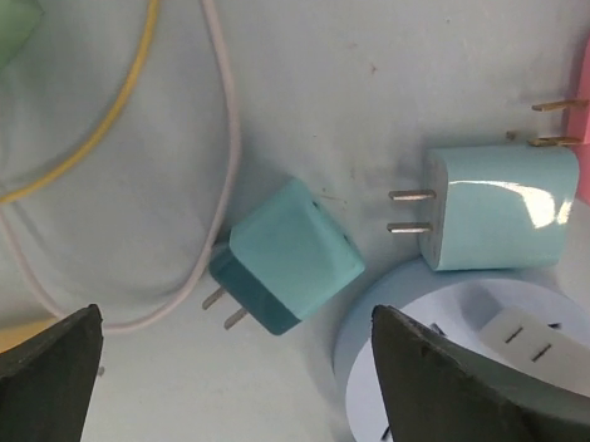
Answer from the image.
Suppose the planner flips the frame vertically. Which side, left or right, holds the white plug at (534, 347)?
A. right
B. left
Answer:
A.
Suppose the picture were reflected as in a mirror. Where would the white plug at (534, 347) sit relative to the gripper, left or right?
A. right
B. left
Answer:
B.
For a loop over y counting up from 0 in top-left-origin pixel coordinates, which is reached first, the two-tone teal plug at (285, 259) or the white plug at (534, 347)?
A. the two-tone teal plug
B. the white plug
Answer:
A.
